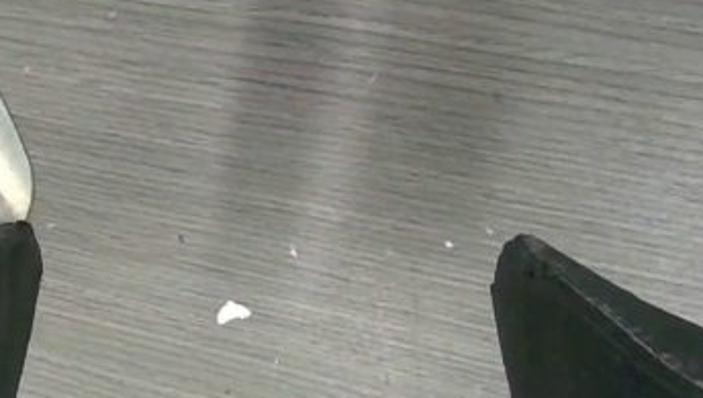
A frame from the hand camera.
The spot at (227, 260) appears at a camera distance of 10.4 inches.
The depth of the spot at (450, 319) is 10.1 inches.
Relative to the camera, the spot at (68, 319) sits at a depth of 10.8 inches.
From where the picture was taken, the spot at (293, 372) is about 10.5 inches away.
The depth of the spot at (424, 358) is 10.2 inches.
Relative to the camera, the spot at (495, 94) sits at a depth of 9.6 inches.
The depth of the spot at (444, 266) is 10.0 inches.
